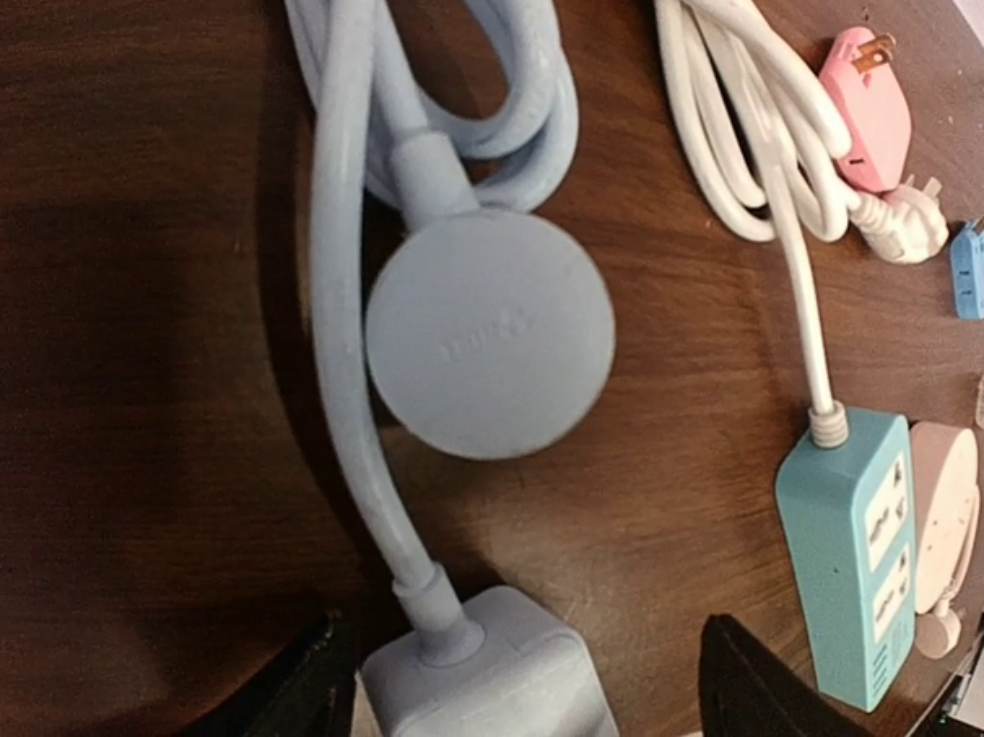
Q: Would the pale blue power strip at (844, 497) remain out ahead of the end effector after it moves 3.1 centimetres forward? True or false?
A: True
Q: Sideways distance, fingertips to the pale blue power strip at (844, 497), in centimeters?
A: It comes to 10 centimetres to the right.
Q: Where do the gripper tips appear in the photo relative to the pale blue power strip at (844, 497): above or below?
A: The gripper tips appear below the pale blue power strip at (844, 497) in the photo.
